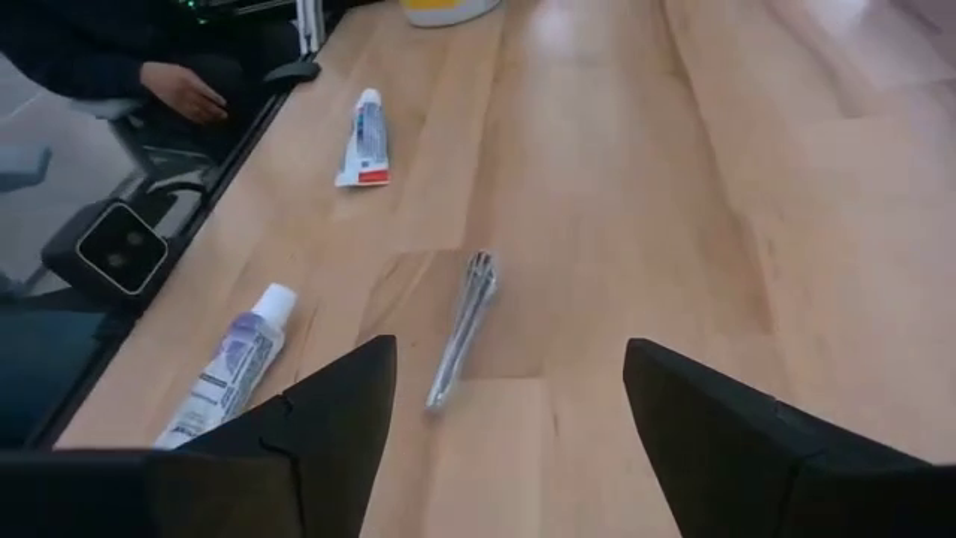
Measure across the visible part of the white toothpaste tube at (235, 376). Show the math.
Actual size ≈ 2.2 cm
Opposite edges: (212, 361), (253, 388)
Apparent size = √((253 - 212)² + (388 - 361)²) = 49 px
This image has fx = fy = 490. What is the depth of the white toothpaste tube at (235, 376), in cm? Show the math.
Depth = focal length · actual size / apparent size = 490 · 2.2 / 49 = 22.0 cm
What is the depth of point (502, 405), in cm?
20.0
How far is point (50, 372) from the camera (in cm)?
29.0
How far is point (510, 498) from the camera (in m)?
0.18
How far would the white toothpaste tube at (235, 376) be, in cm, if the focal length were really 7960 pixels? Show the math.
Depth = focal length · actual size / apparent size = 7960 · 2.2 / 49 = 357.4 cm
